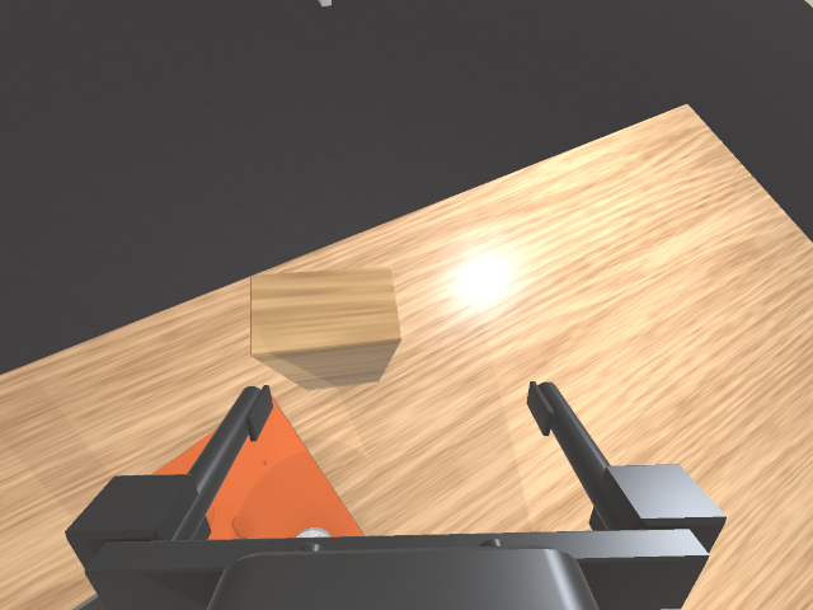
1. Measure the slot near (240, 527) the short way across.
1.2 centimetres
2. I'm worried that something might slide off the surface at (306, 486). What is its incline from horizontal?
0°
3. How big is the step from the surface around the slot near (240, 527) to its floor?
0.6 centimetres
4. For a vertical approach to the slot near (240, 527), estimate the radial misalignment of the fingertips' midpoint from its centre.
16.5 centimetres
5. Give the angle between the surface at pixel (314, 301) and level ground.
0°
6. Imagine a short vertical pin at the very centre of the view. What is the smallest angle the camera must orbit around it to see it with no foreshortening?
70°
